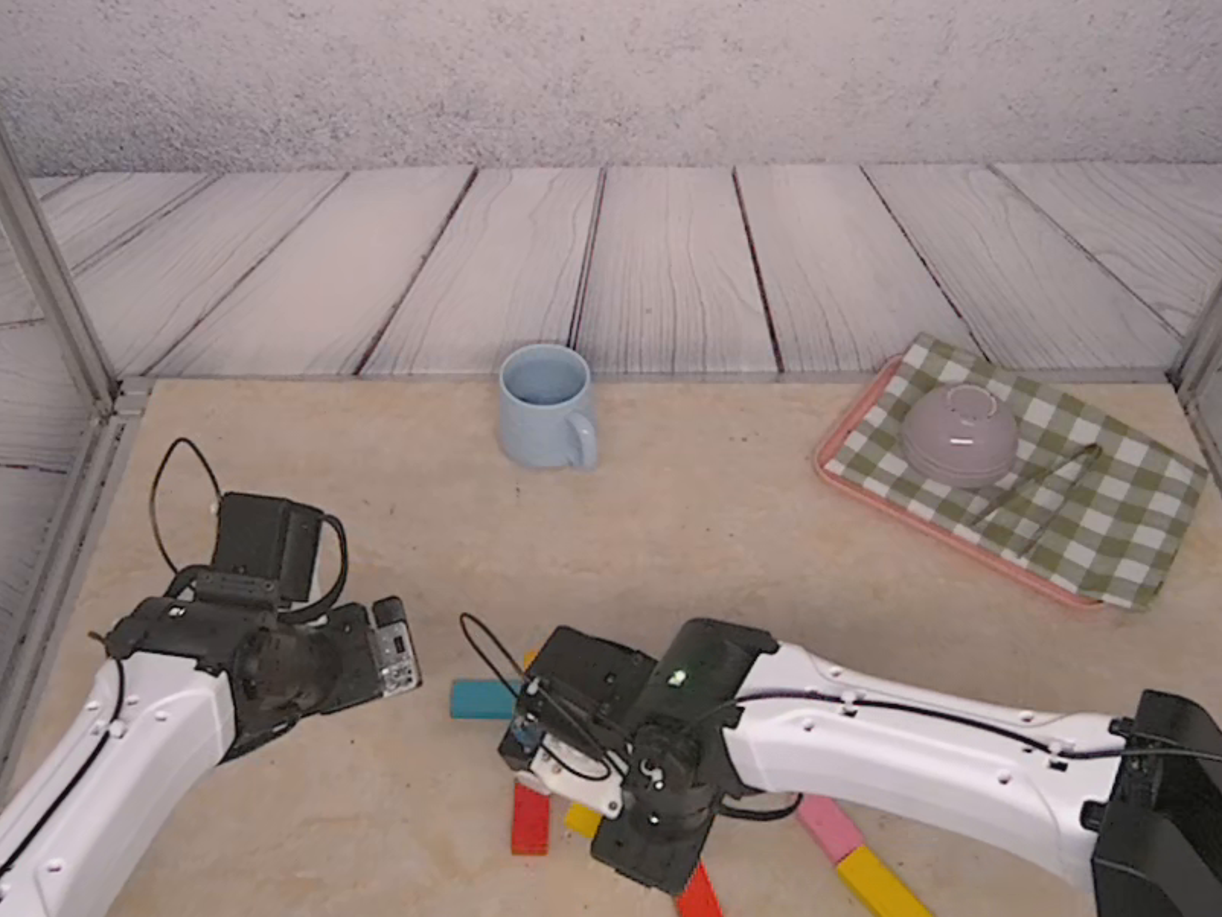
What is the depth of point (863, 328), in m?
1.229
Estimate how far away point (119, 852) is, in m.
0.503
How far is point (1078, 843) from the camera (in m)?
0.474
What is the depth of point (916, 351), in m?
1.239
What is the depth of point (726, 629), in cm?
61.9
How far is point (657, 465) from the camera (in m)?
1.153
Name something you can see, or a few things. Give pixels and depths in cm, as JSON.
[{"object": "green white checkered cloth", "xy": [1091, 508], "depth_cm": 111.4}, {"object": "metal serving tongs", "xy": [1084, 456], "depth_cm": 115.8}, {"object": "pink upside-down bowl", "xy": [957, 436], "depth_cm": 112.5}]
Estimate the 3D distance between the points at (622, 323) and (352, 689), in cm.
57.6
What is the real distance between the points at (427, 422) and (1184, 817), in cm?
84.3
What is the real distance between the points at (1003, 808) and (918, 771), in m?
0.040
